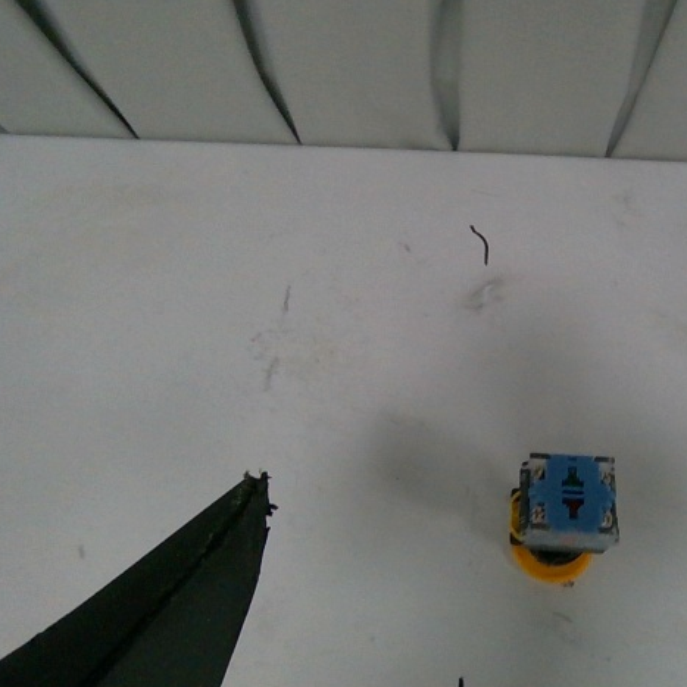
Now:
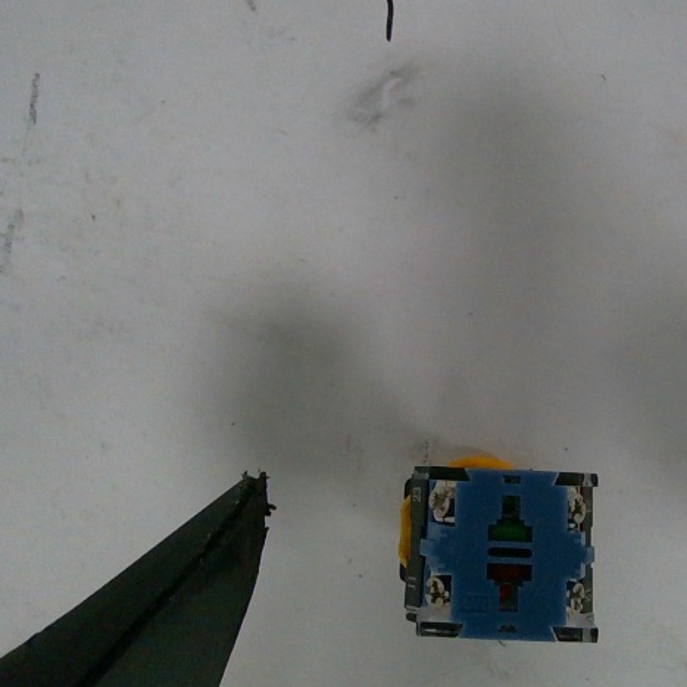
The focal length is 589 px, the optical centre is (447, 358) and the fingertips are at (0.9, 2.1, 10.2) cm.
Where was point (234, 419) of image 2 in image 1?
[398, 476]
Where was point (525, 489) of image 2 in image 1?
[579, 463]
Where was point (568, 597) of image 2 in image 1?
[603, 515]
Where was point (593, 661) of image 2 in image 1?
[631, 635]
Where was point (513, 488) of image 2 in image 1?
[573, 463]
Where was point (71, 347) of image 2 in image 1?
[302, 433]
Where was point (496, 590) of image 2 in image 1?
[567, 509]
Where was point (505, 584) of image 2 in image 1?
[571, 507]
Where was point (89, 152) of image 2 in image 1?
[316, 326]
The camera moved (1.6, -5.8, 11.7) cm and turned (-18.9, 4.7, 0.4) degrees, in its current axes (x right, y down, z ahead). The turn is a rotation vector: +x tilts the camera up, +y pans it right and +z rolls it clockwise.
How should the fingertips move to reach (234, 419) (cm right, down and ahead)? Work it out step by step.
In image 1: (398, 476)
Lens distortion: small
Without the rotation = (398, 476) rotated by (18.9, -4.7, -0.4) degrees = (349, 280)
Shift in y = 280 - 419 = -139 px
Pixels from centre = 280 - 358 = -78 px
Depth = (focal length * move down - pixels from centre * move ahead) / shift = (589 * (-5.8) - (-78) * 11.7) / (-139) = (-3416.2 - (-912.6)) / (-139) = -2503.6 / (-139) = 18.0 cm
Right of the camera = (x - centre x) * depth / focal length = (234 - 447) * 18.0 / 589 = -6.5 cm
Down from the camera = (y - centre y) * depth / focal length = (419 - 358) * 18.0 / 589 = 1.9 cm
Offset = (right, down, depth) - fingertips = (-6.5, 1.9, 18.0) - (0.9, 2.1, 10.2) = (-7.4, -0.2, 7.8) cm
Is that point where the fingertips would close? no
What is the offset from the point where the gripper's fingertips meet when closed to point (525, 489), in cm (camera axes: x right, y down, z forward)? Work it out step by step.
In image 1: (579, 463)
Lens distortion: small
Without the rotation = (579, 463) rotated by (18.9, -4.7, -0.4) degrees = (528, 266)
Shift in y = 266 - 489 = -223 px
Pixels from centre = 266 - 358 = -92 px
Depth = (focal length * move down - pixels from centre * move ahead) / shift = (589 * (-5.8) - (-92) * 11.7) / (-223) = (-3416.2 - (-1076.4)) / (-223) = -2339.8 / (-223) = 10.5 cm
Right of the camera = (x - centre x) * depth / focal length = (525 - 447) * 10.5 / 589 = 1.4 cm
Down from the camera = (y - centre y) * depth / focal length = (489 - 358) * 10.5 / 589 = 2.3 cm
Offset = (right, down, depth) - fingertips = (1.4, 2.3, 10.5) - (0.9, 2.1, 10.2) = (0.5, 0.2, 0.3) cm
Is that point where the fingertips would close? yes
